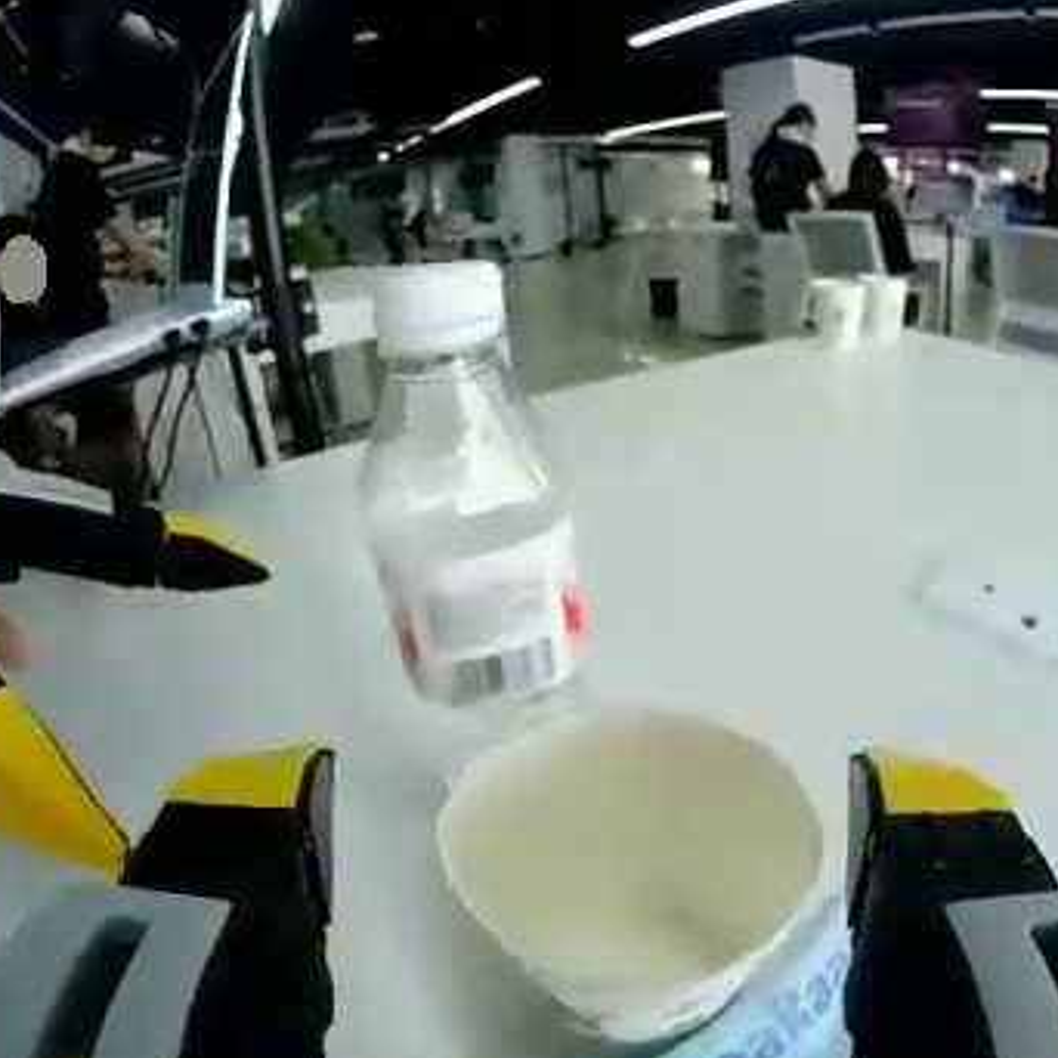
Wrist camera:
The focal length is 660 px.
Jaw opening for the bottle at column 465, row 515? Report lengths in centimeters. ~5 centimeters
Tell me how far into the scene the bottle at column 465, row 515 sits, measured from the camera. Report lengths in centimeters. ~15 centimeters
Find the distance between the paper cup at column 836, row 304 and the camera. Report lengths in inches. ~30 inches
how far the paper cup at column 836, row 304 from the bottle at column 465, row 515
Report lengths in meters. ~0.74 meters
